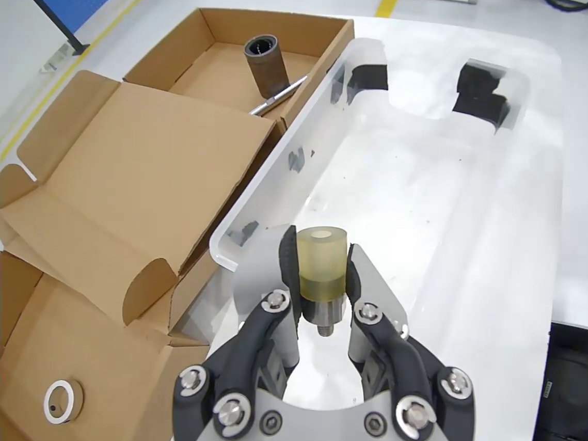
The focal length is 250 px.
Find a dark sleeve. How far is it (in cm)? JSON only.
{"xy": [266, 63], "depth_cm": 35.0}
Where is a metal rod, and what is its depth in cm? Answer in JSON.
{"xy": [280, 95], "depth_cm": 38.5}
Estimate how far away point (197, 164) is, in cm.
29.5
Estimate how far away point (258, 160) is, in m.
0.296
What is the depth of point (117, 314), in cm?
22.0
